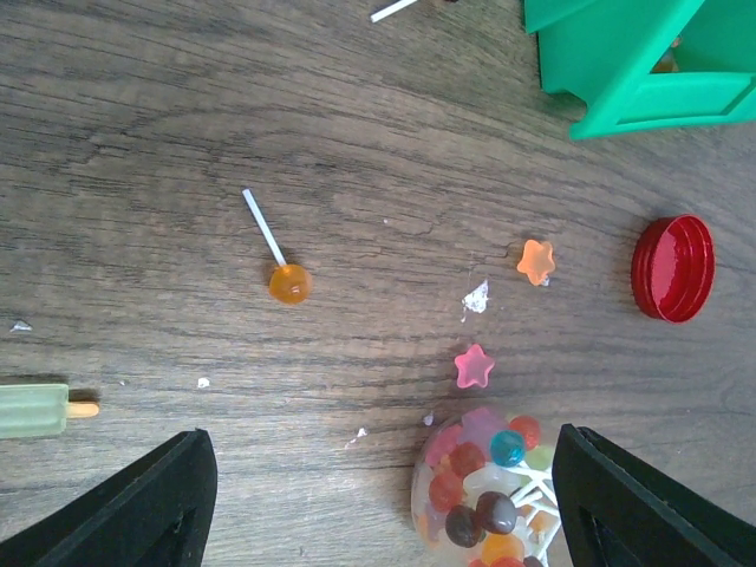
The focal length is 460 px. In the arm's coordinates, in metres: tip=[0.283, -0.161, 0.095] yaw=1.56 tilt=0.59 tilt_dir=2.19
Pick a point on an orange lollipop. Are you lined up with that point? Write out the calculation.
Orange lollipop: at (289, 286)
Where the gripper would land: (272, 361)
Error right in the image: about 0.006 m
Error up in the image: about 0.028 m
Image right, in the arm's axes = (cos(yaw), sin(yaw)) = (cos(1.56), sin(1.56)) = (0.011, 1.000)
Image up, in the arm's axes = (-sin(yaw), cos(yaw)) = (-1.000, 0.011)
Move = error right * image right + error up * image up = 0.006 * (0.011, 1.000) + 0.028 * (-1.000, 0.011) = (-0.028, 0.006) m
Goal = tip + move = (0.283, -0.161) + (-0.028, 0.006) = (0.255, -0.155) m
Distance to move = sqrt((-0.028)^2 + 0.006^2) = 0.029 m
Lined up (within 0.02 m)? 0.029 >= 0.02, so no
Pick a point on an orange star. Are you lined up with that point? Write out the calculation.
Orange star: at (536, 265)
Where the gripper would land: (272, 361)
Error right in the image: about 0.132 m
Error up in the image: about 0.031 m
Image right, in the arm's axes = (cos(yaw), sin(yaw)) = (cos(1.56), sin(1.56)) = (0.011, 1.000)
Image up, in the arm's axes = (-sin(yaw), cos(yaw)) = (-1.000, 0.011)
Move = error right * image right + error up * image up = 0.132 * (0.011, 1.000) + 0.031 * (-1.000, 0.011) = (-0.030, 0.132) m
Goal = tip + move = (0.283, -0.161) + (-0.030, 0.132) = (0.253, -0.029) m
Distance to move = sqrt((-0.030)^2 + 0.132^2) = 0.135 m
Lined up (within 0.02 m)? 0.135 >= 0.02, so no
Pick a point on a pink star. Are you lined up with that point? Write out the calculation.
Pink star: at (474, 365)
Where the gripper would land: (272, 361)
Error right in the image: about 0.093 m
Error up in the image: about -0.014 m
Image right, in the arm's axes = (cos(yaw), sin(yaw)) = (cos(1.56), sin(1.56)) = (0.011, 1.000)
Image up, in the arm's axes = (-sin(yaw), cos(yaw)) = (-1.000, 0.011)
Move = error right * image right + error up * image up = 0.093 * (0.011, 1.000) + (-0.014) * (-1.000, 0.011) = (0.015, 0.093) m
Goal = tip + move = (0.283, -0.161) + (0.015, 0.093) = (0.298, -0.068) m
Distance to move = sqrt(0.015^2 + 0.093^2) = 0.094 m
Lined up (within 0.02 m)? 0.094 >= 0.02, so no
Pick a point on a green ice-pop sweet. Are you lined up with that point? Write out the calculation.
Green ice-pop sweet: at (36, 410)
Where the gripper would land: (272, 361)
Error right in the image: about -0.073 m
Error up in the image: about -0.005 m
Image right, in the arm's axes = (cos(yaw), sin(yaw)) = (cos(1.56), sin(1.56)) = (0.011, 1.000)
Image up, in the arm's axes = (-sin(yaw), cos(yaw)) = (-1.000, 0.011)
Move = error right * image right + error up * image up = -0.073 * (0.011, 1.000) + (-0.005) * (-1.000, 0.011) = (0.004, -0.073) m
Goal = tip + move = (0.283, -0.161) + (0.004, -0.073) = (0.287, -0.234) m
Distance to move = sqrt(0.004^2 + (-0.073)^2) = 0.073 m
Lined up (within 0.02 m)? 0.073 >= 0.02, so no
